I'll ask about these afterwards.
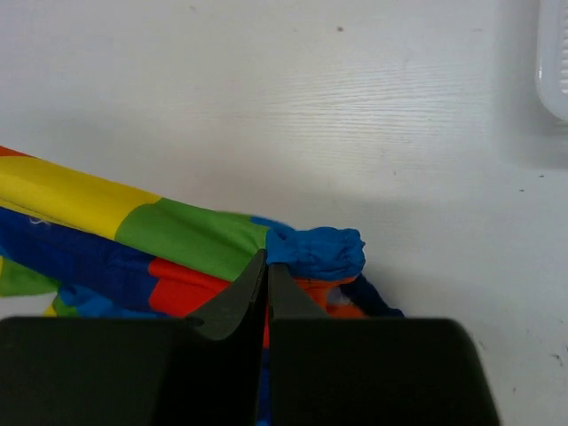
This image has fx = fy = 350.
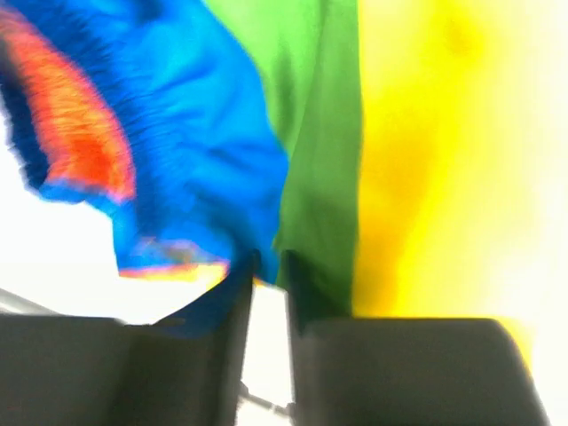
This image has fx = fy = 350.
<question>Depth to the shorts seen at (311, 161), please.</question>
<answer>Close to 5.4 in.</answer>
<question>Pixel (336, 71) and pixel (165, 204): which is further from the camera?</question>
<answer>Pixel (165, 204) is more distant.</answer>
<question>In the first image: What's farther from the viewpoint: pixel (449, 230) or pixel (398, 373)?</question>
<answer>Pixel (449, 230) is further.</answer>
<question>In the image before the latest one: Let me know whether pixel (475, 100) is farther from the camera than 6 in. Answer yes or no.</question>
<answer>Yes</answer>
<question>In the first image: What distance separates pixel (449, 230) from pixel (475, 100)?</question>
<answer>roughly 5.6 in</answer>
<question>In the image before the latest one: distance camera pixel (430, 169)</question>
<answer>Its depth is about 15.4 in.</answer>
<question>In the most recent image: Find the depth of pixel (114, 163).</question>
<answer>Maybe 5.9 in.</answer>
